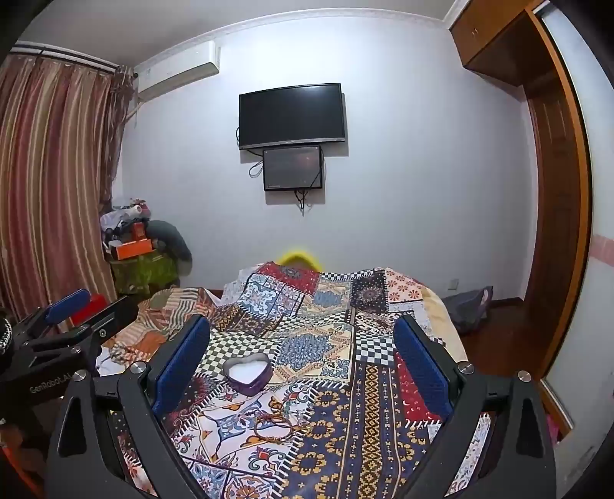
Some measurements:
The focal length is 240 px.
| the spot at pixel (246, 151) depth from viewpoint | 1.6 m |
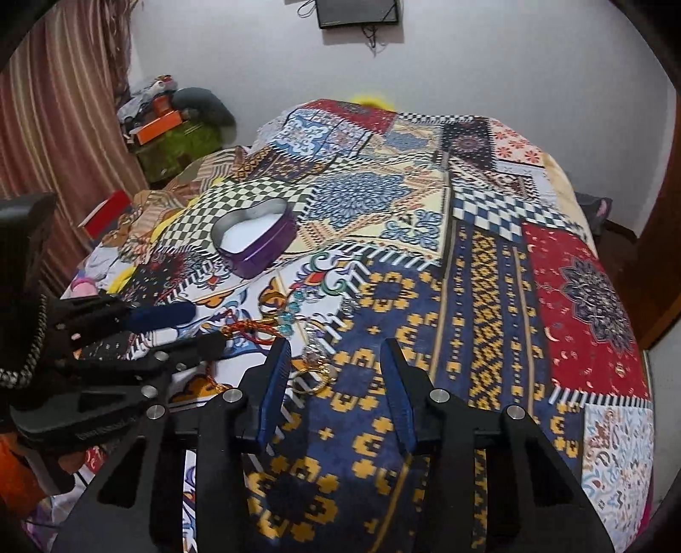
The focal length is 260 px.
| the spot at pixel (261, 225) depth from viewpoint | 0.3 m |
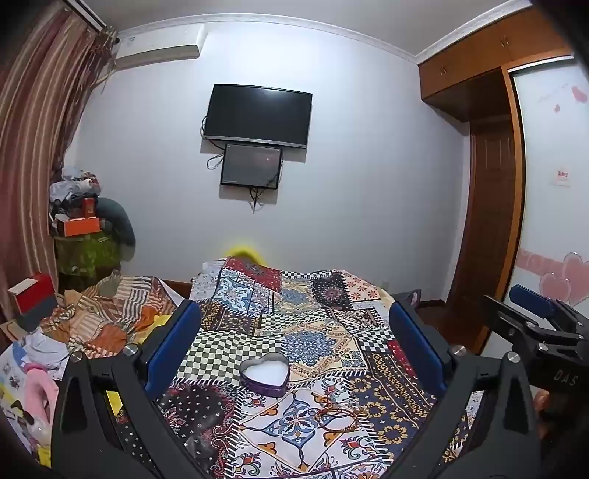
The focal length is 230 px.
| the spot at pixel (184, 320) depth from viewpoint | 0.1 m |
